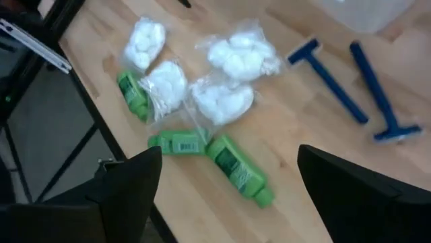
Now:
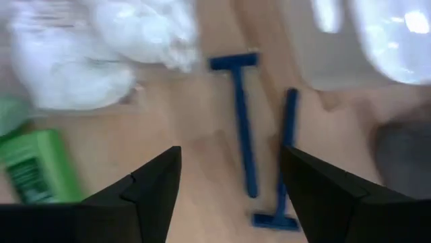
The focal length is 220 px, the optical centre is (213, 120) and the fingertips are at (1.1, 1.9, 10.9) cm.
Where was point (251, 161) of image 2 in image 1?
[350, 101]
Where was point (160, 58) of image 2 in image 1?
[261, 71]
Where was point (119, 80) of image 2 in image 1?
[246, 93]
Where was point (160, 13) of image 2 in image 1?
[251, 51]
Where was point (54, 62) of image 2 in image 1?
[215, 99]
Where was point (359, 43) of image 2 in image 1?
out of view
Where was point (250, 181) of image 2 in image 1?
[355, 112]
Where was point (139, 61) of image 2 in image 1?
[252, 78]
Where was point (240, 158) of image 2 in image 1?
[340, 103]
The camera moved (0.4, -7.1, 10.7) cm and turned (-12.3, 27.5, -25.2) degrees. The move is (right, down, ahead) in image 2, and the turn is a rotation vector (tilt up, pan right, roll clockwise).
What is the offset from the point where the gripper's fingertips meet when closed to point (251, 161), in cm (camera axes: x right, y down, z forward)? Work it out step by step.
Match in image 1: (350, 101)
Lens distortion: small
Corrected for the turn = (350, 101) rotated by (12.3, -27.5, 25.2) degrees = (239, 91)
Shift in y = 91 - 161 = -70 px
Pixels from centre = 91 - 120 = -29 px
Depth = (focal length · move down - pixels from centre · move ahead) / shift = (220 · (-7.1) - (-29) · 10.7) / (-70) = (-1562 - (-310.3)) / (-70) = -1251.7 / (-70) = 17.9 cm
Right of the camera = (x - centre x) · depth / focal length = (251 - 213) · 17.9 / 220 = 3.1 cm
Down from the camera = (y - centre y) · depth / focal length = (161 - 120) · 17.9 / 220 = 3.3 cm
From the fingertips = (right, down, depth) - fingertips = (3.1, 3.3, 17.9) - (1.1, 1.9, 10.9) = (2.0, 1.4, 7.0) cm
Between the fingers? no
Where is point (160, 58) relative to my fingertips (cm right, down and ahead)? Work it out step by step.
Match in image 1: (261, 71)
Lens distortion: small
Corrected for the turn = (261, 71) rotated by (12.3, -27.5, 25.2) degrees = (185, 23)
Shift in y = 23 - 58 = -35 px
Pixels from centre = 23 - 120 = -97 px
Depth = (focal length · move down - pixels from centre · move ahead) / shift = (220 · (-7.1) - (-97) · 10.7) / (-35) = (-1562 - (-1037.9)) / (-35) = -524.1 / (-35) = 15.0 cm
Right of the camera = (x - centre x) · depth / focal length = (160 - 213) · 15.0 / 220 = -3.6 cm
Down from the camera = (y - centre y) · depth / focal length = (58 - 120) · 15.0 / 220 = -4.2 cm
From the fingertips = (right, down, depth) - fingertips = (-3.6, -4.2, 15.0) - (1.1, 1.9, 10.9) = (-4.7, -6.1, 4.1) cm
Between the fingers? no
